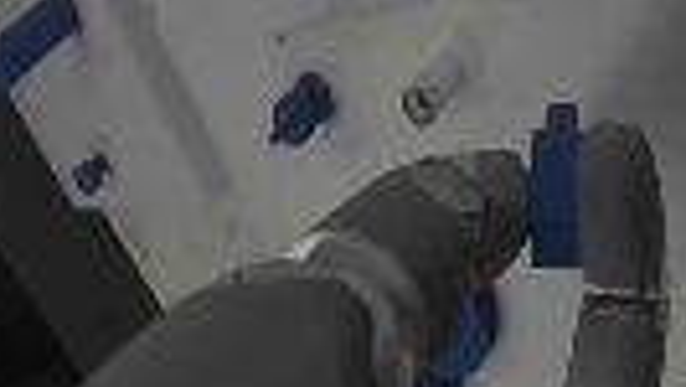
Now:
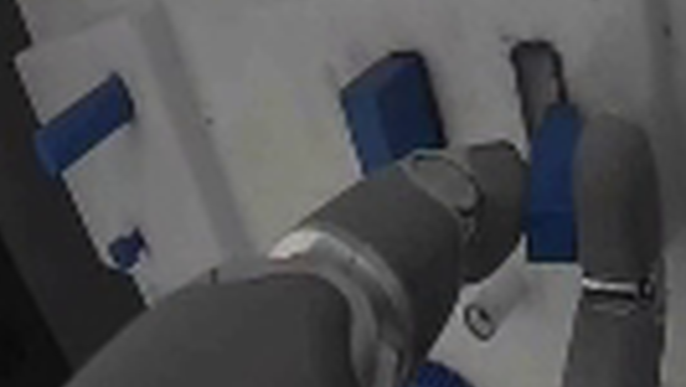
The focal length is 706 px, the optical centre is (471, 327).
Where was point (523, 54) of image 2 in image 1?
out of view
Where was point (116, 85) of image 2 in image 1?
out of view
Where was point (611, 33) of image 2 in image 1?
out of view
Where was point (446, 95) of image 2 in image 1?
out of view
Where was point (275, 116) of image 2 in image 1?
out of view
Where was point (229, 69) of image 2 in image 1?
out of view
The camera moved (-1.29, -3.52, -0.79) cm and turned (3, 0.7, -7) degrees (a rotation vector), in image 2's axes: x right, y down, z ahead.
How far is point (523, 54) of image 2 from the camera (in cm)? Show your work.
Match in image 1: out of view, so can't triangulate
Estimated depth ≈ 13.9 cm
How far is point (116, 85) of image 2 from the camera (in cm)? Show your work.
Match in image 1: out of view, so can't triangulate
Estimated depth ≈ 24.6 cm
